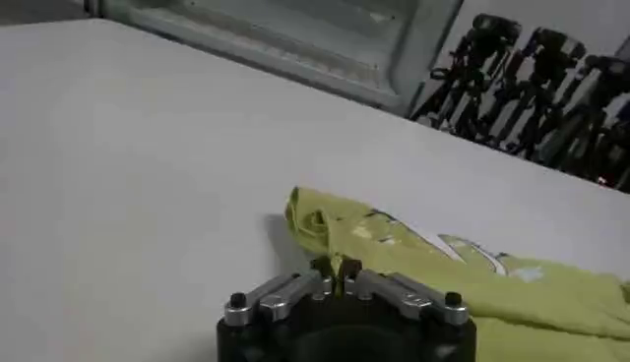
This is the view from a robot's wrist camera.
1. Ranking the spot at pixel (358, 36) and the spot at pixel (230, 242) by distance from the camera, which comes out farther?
spot at pixel (358, 36)
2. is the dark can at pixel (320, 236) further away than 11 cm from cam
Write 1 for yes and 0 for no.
dark can not found
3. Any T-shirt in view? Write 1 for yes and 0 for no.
1
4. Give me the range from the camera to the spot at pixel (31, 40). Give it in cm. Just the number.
41.5
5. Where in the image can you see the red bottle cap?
not in view
